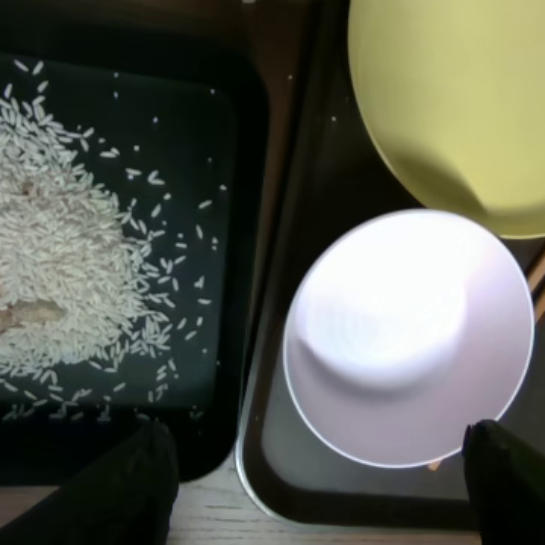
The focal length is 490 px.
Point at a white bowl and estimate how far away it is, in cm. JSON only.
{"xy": [409, 332], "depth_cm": 26.6}
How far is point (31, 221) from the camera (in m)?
0.214
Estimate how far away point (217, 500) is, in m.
0.265
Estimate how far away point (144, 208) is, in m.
0.229
